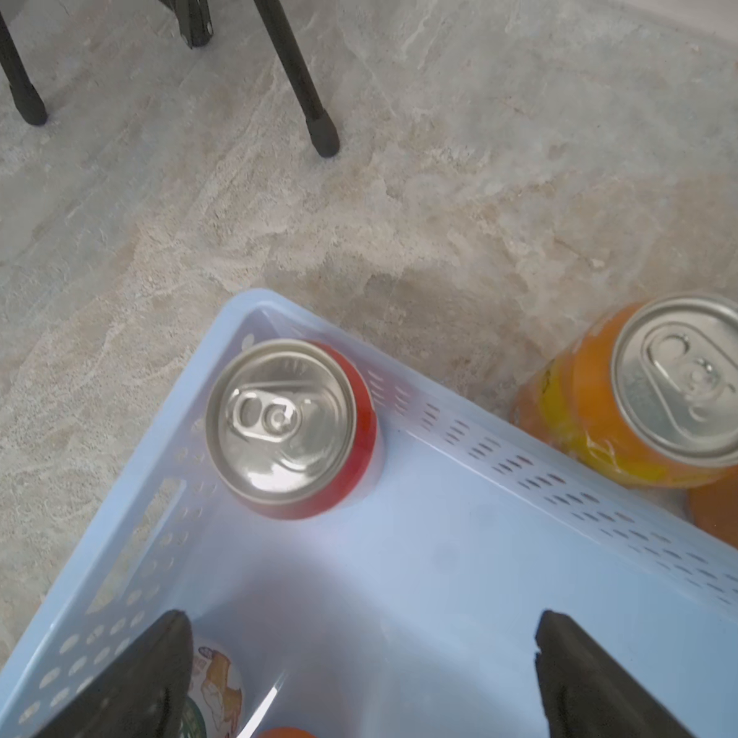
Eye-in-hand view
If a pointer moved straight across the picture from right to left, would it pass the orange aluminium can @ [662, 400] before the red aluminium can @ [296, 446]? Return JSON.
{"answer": "yes"}

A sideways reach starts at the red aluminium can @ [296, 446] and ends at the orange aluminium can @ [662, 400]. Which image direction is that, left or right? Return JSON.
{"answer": "right"}

